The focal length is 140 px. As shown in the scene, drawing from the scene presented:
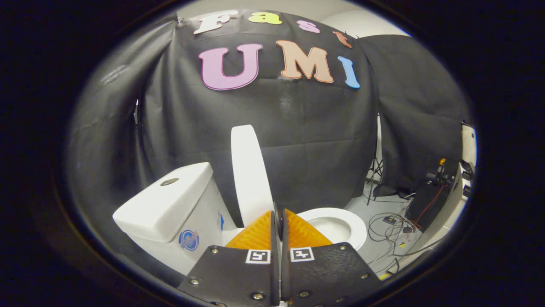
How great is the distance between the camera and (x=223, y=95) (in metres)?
0.518

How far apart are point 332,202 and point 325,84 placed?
0.872m

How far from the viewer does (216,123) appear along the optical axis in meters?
0.544

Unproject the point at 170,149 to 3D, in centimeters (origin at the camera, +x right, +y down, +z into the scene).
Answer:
(-44.7, -4.9, 47.1)

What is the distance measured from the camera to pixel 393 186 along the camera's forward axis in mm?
1024

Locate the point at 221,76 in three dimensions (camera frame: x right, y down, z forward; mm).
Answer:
(-243, -427, 484)

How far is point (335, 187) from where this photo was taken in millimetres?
835

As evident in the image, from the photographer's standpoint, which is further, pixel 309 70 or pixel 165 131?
pixel 309 70

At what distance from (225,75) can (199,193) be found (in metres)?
0.572

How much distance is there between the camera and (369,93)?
0.759m

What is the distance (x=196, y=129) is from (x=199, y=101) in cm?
14.5

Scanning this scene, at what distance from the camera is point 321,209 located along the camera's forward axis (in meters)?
0.490

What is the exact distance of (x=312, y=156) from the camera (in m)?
0.716

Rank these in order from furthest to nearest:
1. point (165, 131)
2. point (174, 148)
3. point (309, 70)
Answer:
1. point (309, 70)
2. point (174, 148)
3. point (165, 131)

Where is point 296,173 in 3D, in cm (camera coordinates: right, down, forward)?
(10.5, 8.7, 71.2)

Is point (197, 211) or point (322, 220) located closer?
point (197, 211)

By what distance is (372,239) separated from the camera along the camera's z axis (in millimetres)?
600

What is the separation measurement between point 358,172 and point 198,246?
105.7 cm

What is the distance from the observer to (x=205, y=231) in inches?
7.95

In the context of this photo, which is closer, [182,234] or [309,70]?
[182,234]

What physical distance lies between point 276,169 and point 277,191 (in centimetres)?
13.7

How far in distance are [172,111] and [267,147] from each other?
1.605 feet

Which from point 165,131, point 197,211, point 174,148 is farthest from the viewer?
point 174,148
